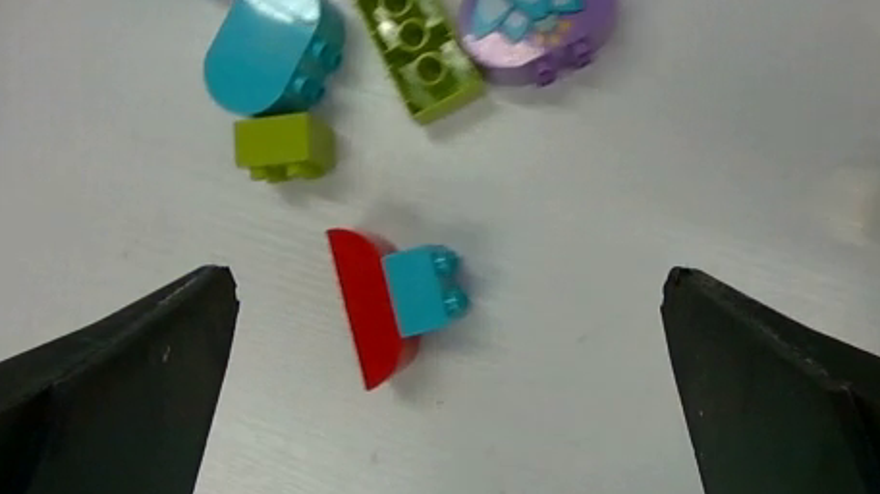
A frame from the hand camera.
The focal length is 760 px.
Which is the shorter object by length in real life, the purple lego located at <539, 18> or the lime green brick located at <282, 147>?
the lime green brick
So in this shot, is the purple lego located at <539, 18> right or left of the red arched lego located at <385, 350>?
right
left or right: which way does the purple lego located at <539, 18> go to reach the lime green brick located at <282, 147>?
left
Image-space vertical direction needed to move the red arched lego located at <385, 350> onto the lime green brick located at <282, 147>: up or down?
up
